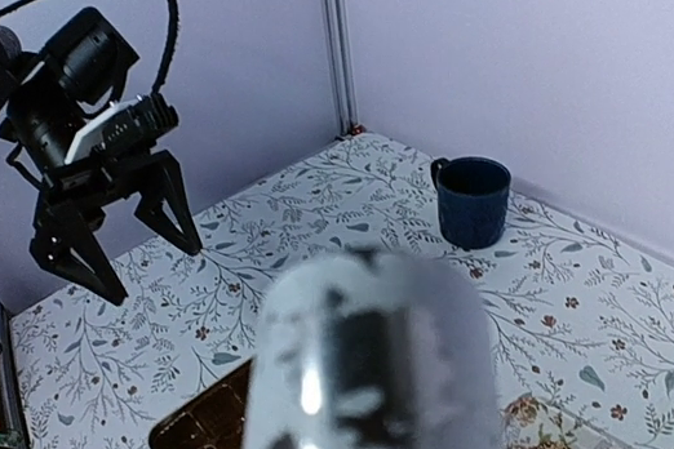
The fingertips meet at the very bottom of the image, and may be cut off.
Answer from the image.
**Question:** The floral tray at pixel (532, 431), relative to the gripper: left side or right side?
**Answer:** right

